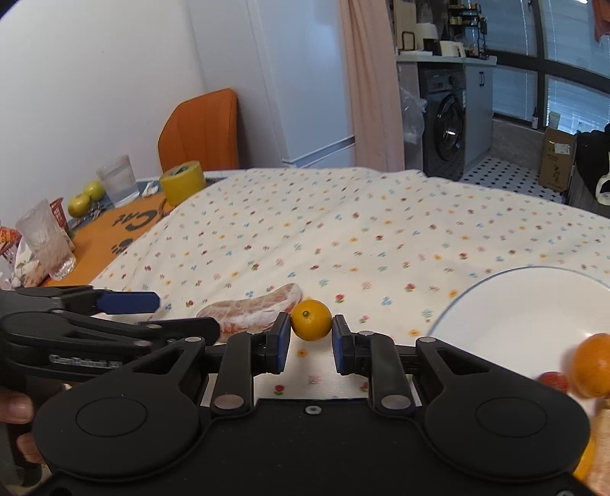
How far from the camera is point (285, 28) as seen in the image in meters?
0.694

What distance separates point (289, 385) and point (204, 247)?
8.12 inches

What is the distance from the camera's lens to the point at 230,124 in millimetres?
880

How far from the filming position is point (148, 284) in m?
0.273

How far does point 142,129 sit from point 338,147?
2.787 feet

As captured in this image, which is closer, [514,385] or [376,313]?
[514,385]

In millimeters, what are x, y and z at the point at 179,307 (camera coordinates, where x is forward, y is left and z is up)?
(240, 124, -51)

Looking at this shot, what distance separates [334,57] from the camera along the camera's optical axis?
849mm

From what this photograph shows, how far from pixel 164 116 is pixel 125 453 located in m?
1.334

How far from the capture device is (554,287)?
0.146 meters

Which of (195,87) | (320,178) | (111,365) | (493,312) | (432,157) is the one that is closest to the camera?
(111,365)

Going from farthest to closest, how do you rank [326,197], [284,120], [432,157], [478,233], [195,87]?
[432,157], [195,87], [284,120], [326,197], [478,233]

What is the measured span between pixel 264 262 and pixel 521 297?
220 mm

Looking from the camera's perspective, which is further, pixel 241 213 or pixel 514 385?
pixel 241 213

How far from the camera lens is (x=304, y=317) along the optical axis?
0.457 ft

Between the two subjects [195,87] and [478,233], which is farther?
[195,87]

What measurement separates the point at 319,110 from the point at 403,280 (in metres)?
0.876

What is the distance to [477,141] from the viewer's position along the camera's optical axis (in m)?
1.837

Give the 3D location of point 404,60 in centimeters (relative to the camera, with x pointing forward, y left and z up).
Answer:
(109.5, -43.8, 92.5)

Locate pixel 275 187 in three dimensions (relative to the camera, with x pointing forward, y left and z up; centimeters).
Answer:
(41.3, 5.7, 9.6)

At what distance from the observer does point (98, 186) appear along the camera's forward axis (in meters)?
0.604

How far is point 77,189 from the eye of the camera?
0.864 metres

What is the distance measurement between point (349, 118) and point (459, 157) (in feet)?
3.572
